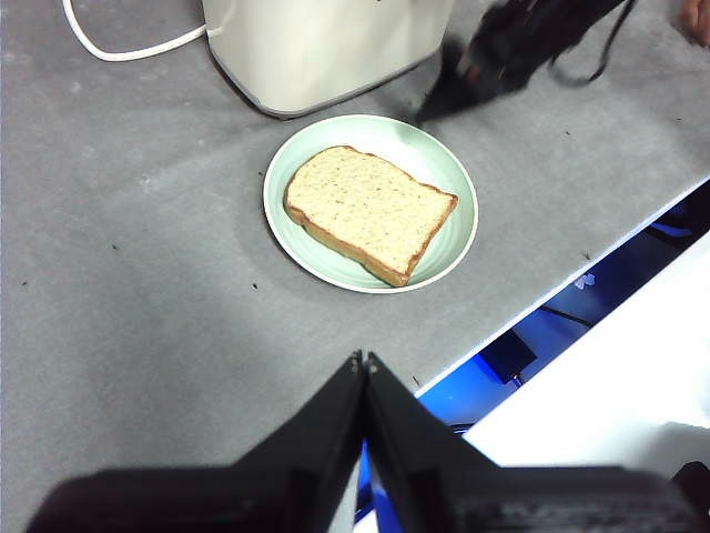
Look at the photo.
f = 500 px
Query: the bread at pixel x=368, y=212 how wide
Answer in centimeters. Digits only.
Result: 13.9
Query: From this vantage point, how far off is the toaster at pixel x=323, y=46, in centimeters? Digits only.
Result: 45.2
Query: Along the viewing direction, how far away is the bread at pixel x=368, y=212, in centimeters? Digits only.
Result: 46.1
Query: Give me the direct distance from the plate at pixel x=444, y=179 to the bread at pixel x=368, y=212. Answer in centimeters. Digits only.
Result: 9.5
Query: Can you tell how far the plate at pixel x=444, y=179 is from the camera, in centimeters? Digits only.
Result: 50.4
